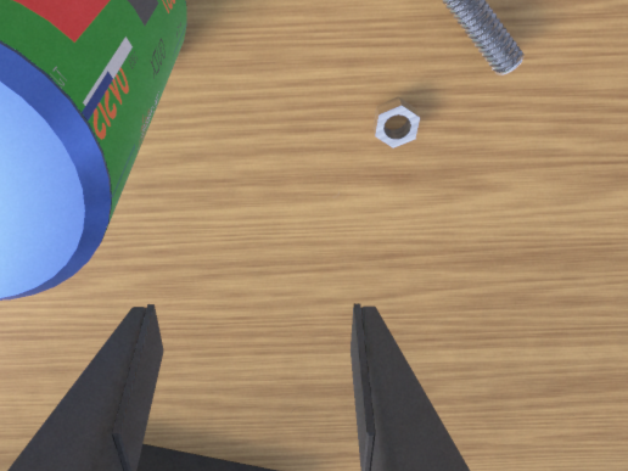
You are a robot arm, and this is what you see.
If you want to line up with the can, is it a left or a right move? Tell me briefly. I'd say left.
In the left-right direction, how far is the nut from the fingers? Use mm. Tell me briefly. Close to 51 millimeters right.
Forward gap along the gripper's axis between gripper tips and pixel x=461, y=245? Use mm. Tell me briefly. 121 millimeters.
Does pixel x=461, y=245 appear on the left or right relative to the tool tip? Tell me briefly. Right, judging by the image.
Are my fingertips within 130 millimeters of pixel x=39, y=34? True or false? true
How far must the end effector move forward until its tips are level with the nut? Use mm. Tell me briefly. 118 millimeters more.
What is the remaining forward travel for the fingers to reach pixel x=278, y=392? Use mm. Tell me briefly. Roughly 117 millimeters.
